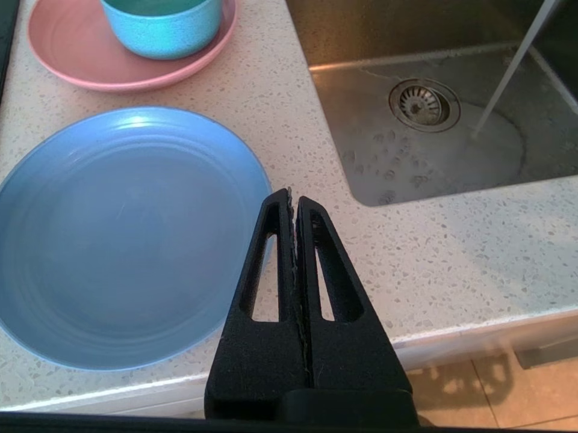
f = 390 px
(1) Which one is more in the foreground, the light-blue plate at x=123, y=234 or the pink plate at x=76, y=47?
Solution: light-blue plate
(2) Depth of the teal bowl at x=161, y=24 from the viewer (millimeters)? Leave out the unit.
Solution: 326
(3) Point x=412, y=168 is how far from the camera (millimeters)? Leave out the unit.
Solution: 626
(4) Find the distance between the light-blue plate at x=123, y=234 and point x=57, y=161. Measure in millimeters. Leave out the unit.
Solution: 85
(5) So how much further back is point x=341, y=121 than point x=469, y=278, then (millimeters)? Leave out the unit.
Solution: 368
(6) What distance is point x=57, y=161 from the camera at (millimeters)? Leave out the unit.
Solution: 297
